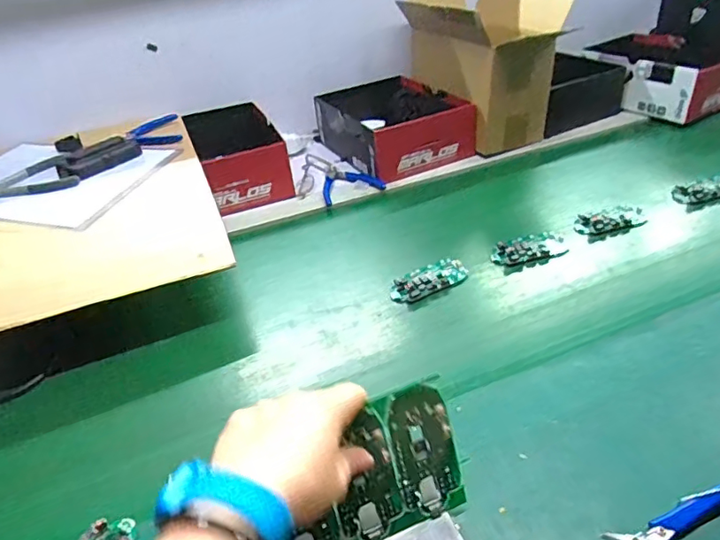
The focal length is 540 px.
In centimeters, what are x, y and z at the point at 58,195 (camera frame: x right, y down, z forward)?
(-38.1, -9.5, 68.4)

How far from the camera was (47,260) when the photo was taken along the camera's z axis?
0.58 meters

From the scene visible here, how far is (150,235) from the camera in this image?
0.61 meters

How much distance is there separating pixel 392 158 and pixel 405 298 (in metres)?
0.28

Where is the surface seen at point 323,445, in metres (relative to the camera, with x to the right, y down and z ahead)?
(-0.021, 0.101, 0.310)

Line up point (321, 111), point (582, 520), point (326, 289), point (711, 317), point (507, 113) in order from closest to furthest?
point (582, 520) < point (711, 317) < point (326, 289) < point (507, 113) < point (321, 111)

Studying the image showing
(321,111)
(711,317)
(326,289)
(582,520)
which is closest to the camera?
(582,520)

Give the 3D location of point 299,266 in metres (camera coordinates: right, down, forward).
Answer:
(-0.077, -0.004, 0.684)

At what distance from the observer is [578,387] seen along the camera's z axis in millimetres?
489

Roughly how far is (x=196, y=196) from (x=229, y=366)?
8.55 inches

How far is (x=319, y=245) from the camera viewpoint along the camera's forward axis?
0.74 m

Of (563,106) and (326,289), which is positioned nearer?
(326,289)

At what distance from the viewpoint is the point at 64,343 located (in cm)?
57.8

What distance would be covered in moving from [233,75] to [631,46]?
2.537ft

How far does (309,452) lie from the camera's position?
30.1 centimetres

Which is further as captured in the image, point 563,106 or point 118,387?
point 563,106

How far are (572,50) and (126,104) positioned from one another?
77.0 cm

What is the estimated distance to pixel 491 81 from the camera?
78.1 centimetres

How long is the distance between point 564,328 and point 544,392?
110 millimetres

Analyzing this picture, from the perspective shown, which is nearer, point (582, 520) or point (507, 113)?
point (582, 520)

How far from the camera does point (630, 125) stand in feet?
3.00

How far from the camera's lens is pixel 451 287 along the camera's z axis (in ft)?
2.06

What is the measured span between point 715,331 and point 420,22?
63.3 cm
